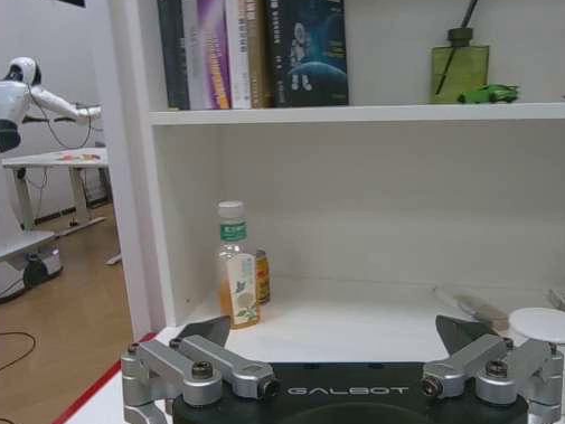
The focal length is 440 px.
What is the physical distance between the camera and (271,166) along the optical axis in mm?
870

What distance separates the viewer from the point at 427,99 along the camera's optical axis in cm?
76.2

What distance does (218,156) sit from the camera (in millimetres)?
878

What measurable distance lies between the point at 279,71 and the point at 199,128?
0.222 metres

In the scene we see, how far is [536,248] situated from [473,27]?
0.405 metres

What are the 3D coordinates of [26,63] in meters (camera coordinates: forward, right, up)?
(2.888, -1.609, 0.937)

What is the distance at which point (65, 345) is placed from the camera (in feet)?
7.205

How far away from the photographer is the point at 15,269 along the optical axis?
2.775 meters

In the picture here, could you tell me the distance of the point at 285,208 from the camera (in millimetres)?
883

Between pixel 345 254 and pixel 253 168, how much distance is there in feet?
0.820

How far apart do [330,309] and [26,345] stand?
6.677ft

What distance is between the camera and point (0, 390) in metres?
1.864

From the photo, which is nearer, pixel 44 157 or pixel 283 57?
pixel 283 57

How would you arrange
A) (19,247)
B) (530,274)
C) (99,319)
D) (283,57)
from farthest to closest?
(19,247)
(99,319)
(530,274)
(283,57)

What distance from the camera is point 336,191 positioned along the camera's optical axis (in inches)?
33.33

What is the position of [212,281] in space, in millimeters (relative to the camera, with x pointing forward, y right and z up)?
(857, -135, -134)

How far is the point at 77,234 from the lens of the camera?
4067 millimetres

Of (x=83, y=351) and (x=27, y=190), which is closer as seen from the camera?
(x=83, y=351)

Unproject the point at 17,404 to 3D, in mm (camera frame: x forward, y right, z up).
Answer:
(1767, -1038, -757)

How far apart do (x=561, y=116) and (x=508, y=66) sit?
0.845ft

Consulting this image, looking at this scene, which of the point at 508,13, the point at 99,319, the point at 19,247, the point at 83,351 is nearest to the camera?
the point at 508,13

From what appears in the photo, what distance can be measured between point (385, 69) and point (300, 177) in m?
0.251

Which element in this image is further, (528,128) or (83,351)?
(83,351)
